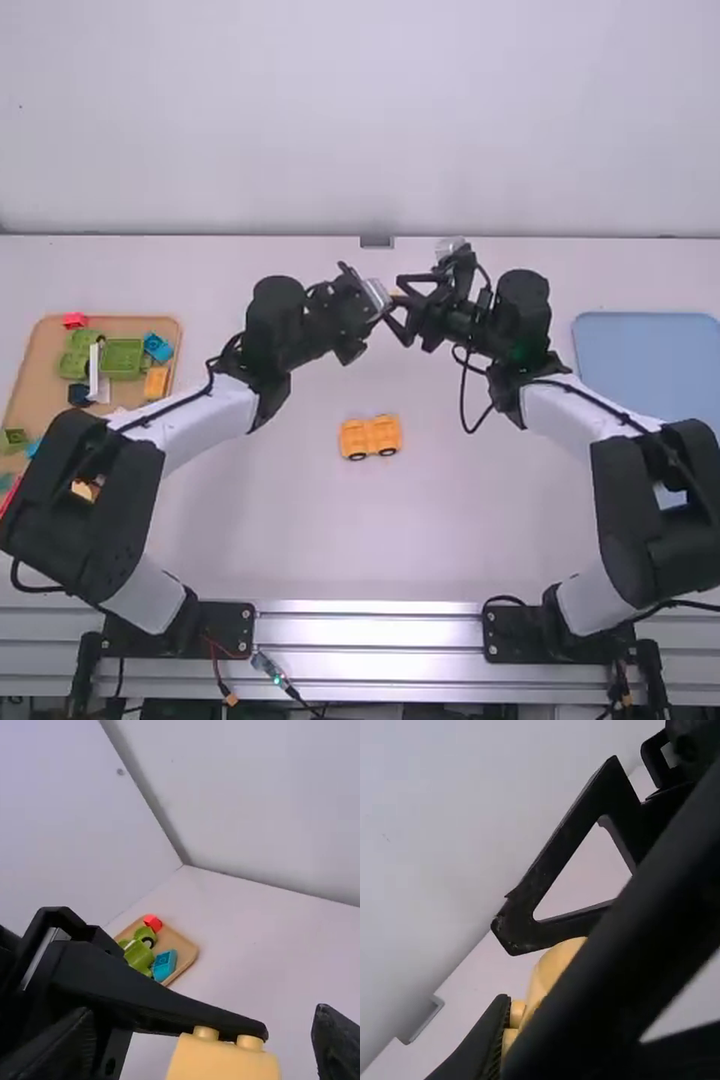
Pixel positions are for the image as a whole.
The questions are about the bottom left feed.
Current distance from fingertips to the yellow block at pixel (223, 1075)? Use centimeters.
1.6 centimetres.
